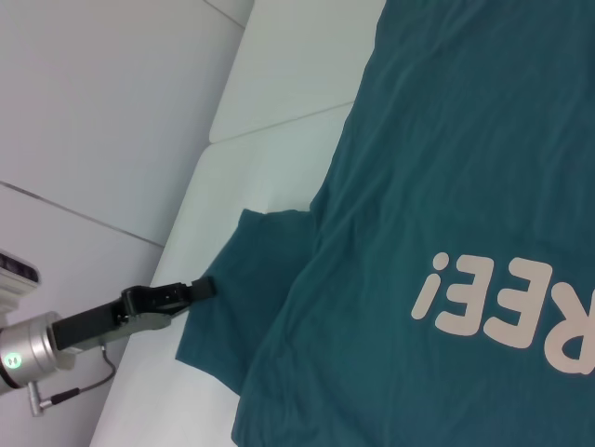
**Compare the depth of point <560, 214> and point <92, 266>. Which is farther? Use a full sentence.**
Of point <560, 214> and point <92, 266>, the one farther from the camera is point <92, 266>.

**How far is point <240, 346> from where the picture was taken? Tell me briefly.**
The z-distance from the camera to point <240, 346> is 54.8 centimetres.

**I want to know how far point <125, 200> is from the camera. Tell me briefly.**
Along the camera's viewing axis, point <125, 200> is 86.3 centimetres out.

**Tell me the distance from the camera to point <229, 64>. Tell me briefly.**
The distance from the camera to point <229, 64> is 93.5 centimetres.

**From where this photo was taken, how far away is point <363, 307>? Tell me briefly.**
The photo places point <363, 307> at a depth of 44.5 centimetres.

